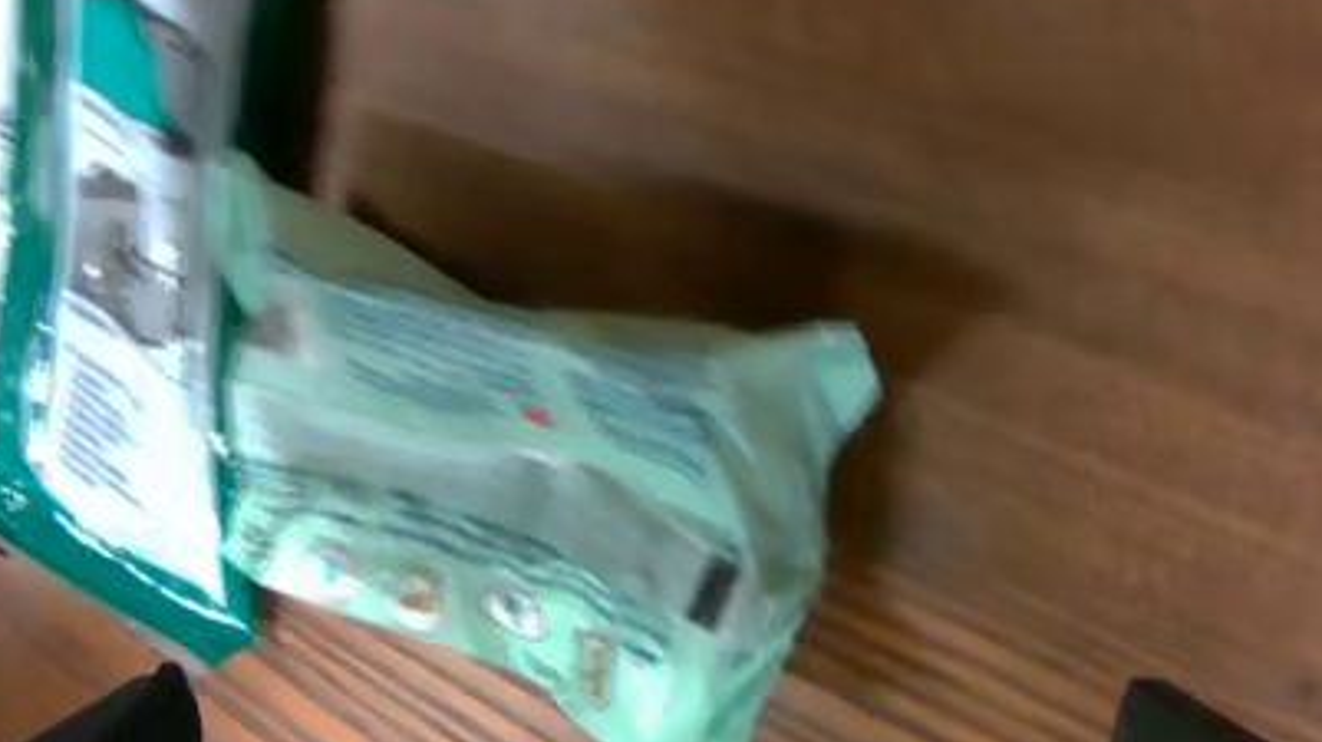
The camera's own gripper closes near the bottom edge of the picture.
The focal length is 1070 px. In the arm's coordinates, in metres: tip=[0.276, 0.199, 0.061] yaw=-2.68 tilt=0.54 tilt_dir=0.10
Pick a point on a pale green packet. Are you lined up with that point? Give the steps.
Pale green packet: pixel (535, 473)
Going straight down, the gripper lands at: (904, 464)
Error right in the picture ≈ -0.051 m
Error up in the picture ≈ -0.004 m
Picture right, in the arm's axes = (cos(yaw), sin(yaw)) = (cos(-2.68), sin(-2.68)) = (-0.895, -0.445)
Picture up, in the arm's axes = (-sin(yaw), cos(yaw)) = (0.445, -0.895)
Move = error right × picture right + error up × picture up = -0.051 × (-0.895, -0.445) + (-0.004) × (0.445, -0.895) = (0.044, 0.026) m
Target = tip + move = (0.276, 0.199) + (0.044, 0.026) = (0.320, 0.225) m
Distance to move = √(0.044² + 0.026²) = 0.051 m
Lined up (within 0.02 m)? 0.051 ≥ 0.02, so no
